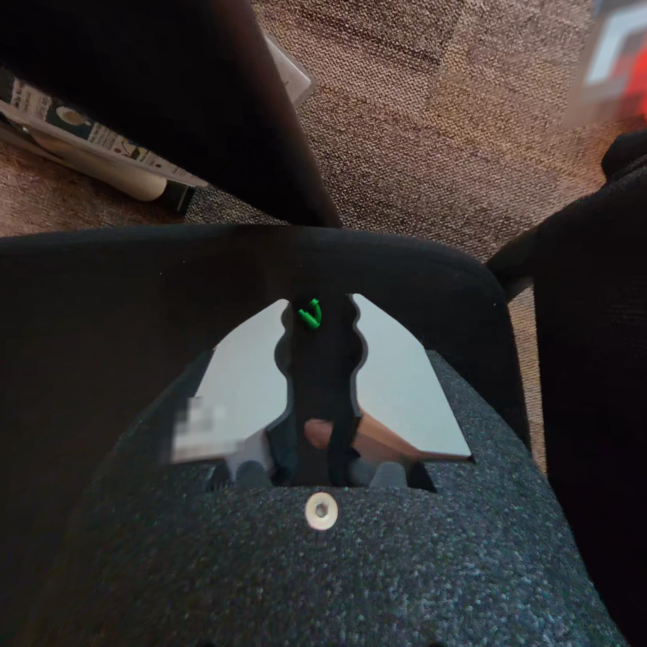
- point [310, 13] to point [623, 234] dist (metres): 0.787
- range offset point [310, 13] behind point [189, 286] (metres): 0.428
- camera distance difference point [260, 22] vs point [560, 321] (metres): 0.448
